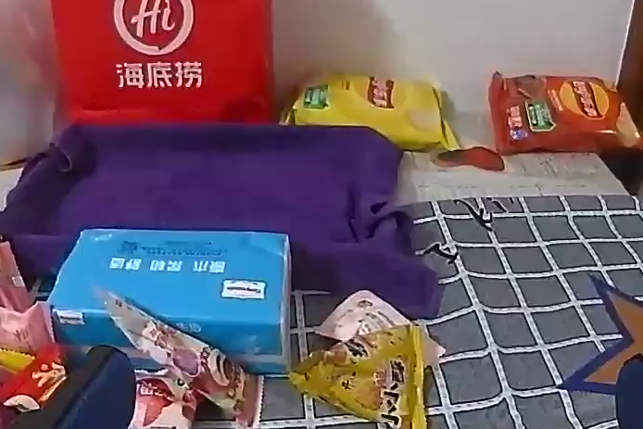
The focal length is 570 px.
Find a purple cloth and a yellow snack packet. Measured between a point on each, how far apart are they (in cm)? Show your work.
Purple cloth: pixel (320, 188), depth ≈ 52.9 cm
Yellow snack packet: pixel (371, 376), depth ≈ 31.4 cm
Difference in the image plane ≈ 11.8 cm
Depth difference = 52.9 − 31.4 = 21.5 cm
Total distance = √(difference in the image plane² + depth difference²) = √(11.8² + 21.5²) = 24.5 cm
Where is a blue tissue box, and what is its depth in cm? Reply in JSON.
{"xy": [222, 288], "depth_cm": 33.6}
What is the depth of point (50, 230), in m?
0.45
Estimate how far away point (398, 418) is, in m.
0.32
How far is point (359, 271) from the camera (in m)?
0.41
